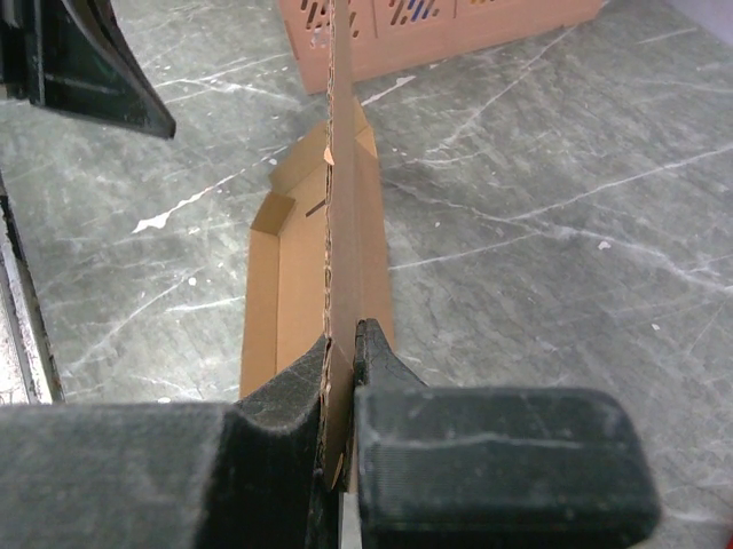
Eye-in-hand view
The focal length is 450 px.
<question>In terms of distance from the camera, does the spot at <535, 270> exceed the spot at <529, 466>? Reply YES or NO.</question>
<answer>YES</answer>
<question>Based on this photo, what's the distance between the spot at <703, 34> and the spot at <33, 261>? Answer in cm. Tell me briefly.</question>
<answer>Straight line: 71.1 centimeters.</answer>
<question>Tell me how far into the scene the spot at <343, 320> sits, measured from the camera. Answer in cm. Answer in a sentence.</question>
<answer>I'd estimate 12.2 centimeters.</answer>
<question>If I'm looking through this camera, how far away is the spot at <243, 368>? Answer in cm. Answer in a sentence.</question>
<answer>It's roughly 33.8 centimeters from the lens.</answer>
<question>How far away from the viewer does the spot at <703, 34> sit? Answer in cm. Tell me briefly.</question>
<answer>46.1 centimeters, roughly.</answer>
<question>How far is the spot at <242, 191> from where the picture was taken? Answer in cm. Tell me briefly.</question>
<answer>Around 44.0 centimeters.</answer>
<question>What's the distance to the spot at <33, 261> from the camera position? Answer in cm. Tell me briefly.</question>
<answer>About 43.2 centimeters.</answer>
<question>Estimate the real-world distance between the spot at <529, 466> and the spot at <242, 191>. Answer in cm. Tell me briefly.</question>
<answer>Straight line: 44.2 centimeters.</answer>
